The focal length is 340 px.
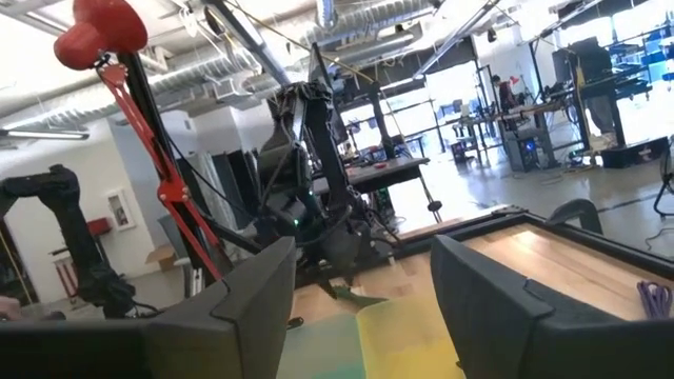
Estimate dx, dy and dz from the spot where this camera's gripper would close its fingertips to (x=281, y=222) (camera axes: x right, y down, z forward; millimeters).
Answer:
(-81, 23, 350)

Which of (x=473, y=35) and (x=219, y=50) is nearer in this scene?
(x=219, y=50)

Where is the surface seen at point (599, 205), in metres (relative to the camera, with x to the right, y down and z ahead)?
(2.250, 0.119, 2.854)

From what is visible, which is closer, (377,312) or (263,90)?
(377,312)

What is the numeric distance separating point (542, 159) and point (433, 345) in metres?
4.719

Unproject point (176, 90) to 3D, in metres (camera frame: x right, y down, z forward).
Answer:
(-2.013, -1.300, 4.327)

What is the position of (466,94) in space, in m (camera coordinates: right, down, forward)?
(1.951, -1.443, 5.014)

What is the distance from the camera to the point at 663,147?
11.288 ft

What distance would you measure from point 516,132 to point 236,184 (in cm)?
375.9

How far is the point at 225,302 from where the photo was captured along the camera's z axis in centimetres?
6.3

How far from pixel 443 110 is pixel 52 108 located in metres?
5.064

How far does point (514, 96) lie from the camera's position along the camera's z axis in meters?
4.790

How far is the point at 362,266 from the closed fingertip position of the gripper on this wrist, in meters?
0.674

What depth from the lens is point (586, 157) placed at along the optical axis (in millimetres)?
3909

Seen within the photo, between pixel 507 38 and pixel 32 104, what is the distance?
6.192m

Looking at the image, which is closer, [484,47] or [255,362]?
[255,362]

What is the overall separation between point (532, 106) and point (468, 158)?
105.4cm

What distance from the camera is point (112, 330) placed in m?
0.034

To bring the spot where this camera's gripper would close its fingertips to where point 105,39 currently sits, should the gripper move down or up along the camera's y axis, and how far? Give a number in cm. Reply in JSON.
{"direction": "up", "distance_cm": 27.4}

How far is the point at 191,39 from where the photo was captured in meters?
3.943

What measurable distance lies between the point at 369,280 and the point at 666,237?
2439mm

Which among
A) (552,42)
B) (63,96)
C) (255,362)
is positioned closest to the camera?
(255,362)

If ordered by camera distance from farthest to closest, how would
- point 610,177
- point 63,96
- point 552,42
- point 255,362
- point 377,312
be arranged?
point 552,42
point 63,96
point 610,177
point 377,312
point 255,362

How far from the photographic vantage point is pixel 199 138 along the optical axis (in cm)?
500.7

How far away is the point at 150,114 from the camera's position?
0.636 m

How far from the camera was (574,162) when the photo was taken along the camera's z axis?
4037 mm

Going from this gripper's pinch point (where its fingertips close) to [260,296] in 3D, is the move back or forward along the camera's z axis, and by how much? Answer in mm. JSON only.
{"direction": "back", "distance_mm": 40}
